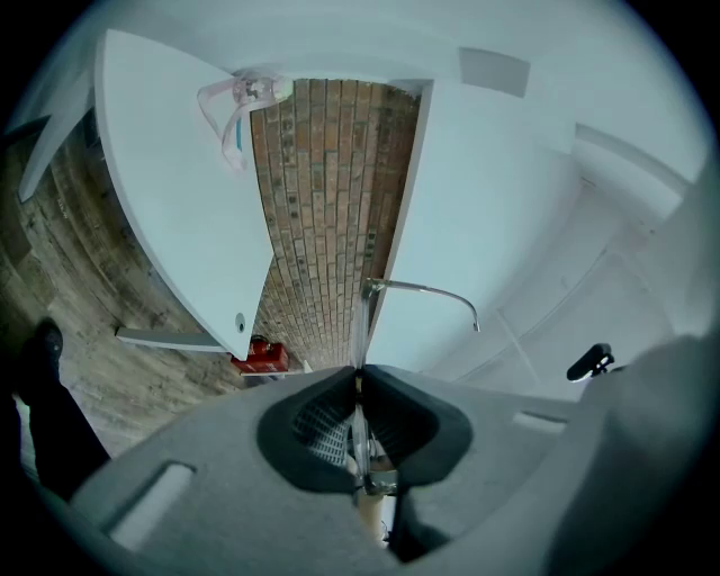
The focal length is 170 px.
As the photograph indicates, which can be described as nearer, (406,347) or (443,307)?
(443,307)

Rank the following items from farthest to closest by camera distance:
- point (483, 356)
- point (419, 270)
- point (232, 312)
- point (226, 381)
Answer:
point (483, 356) → point (226, 381) → point (419, 270) → point (232, 312)

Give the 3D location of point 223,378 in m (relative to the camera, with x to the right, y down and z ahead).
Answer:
(-1.287, 0.889, 1.229)

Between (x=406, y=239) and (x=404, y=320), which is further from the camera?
(x=404, y=320)

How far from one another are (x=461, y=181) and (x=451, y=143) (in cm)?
18.3

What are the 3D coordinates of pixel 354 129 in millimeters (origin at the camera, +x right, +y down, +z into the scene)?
(-18, -634, 549)

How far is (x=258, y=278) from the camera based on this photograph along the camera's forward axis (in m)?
0.65

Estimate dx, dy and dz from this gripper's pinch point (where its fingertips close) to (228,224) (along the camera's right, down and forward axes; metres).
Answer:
(-0.400, -0.236, 0.312)

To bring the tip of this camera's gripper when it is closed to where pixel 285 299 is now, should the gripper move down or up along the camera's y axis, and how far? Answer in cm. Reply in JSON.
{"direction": "down", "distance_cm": 5.5}

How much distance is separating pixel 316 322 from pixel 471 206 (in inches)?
55.25

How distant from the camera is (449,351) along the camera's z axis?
2.58m

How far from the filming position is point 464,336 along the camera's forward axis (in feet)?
7.18

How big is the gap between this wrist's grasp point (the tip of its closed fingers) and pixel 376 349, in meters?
1.81

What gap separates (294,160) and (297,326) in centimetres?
127.8

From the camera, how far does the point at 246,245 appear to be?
0.55 meters

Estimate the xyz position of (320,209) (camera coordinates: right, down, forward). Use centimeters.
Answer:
(-19.1, -36.6, 77.3)

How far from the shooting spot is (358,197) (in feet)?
2.53

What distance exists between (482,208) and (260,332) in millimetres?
1906

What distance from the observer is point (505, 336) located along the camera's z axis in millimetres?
1780

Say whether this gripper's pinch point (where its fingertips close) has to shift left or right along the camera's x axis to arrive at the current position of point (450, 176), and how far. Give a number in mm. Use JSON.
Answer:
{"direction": "right", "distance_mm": 387}

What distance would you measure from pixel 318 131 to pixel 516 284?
215.6 cm

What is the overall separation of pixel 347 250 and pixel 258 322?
0.99 metres

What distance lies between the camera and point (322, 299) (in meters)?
1.25

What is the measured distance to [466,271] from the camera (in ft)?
3.64

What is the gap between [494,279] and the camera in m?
1.27

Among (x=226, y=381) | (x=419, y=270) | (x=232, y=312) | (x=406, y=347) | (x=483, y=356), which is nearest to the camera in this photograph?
(x=232, y=312)

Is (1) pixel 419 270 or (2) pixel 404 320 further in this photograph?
(2) pixel 404 320
